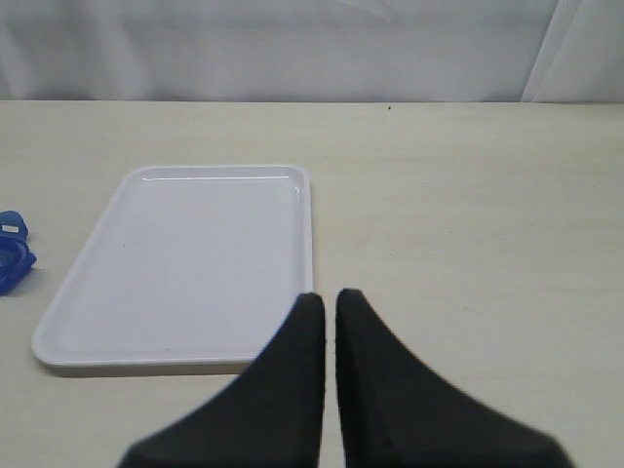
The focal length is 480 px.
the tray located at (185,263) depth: 424 millimetres
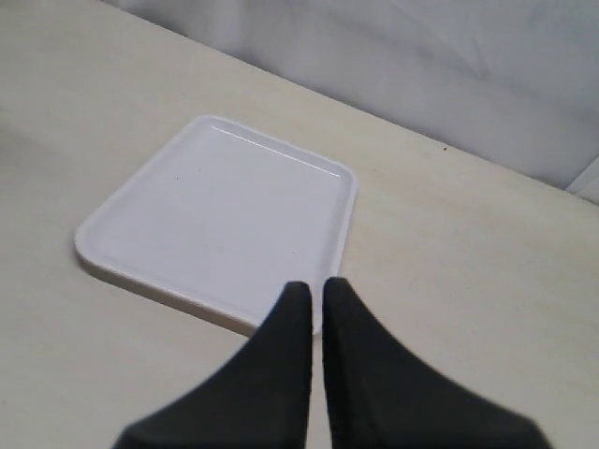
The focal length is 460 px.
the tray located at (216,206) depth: 428 millimetres
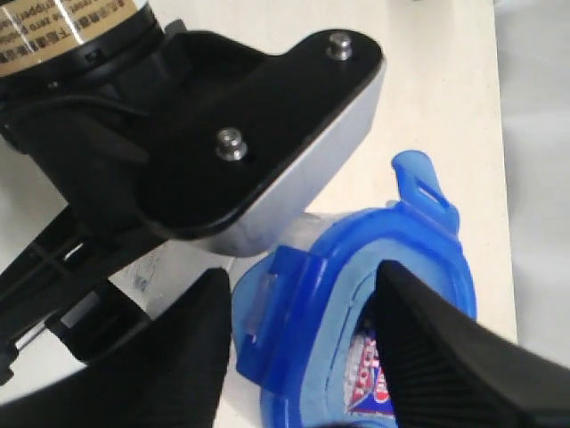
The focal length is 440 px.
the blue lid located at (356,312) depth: 114 millimetres
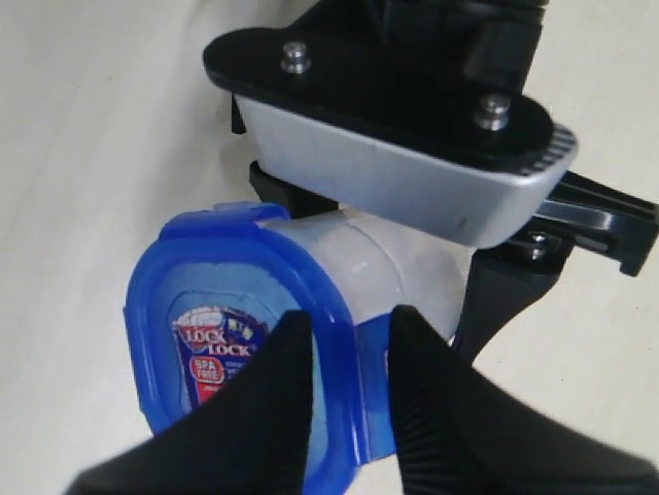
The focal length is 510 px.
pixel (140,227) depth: 245 millimetres
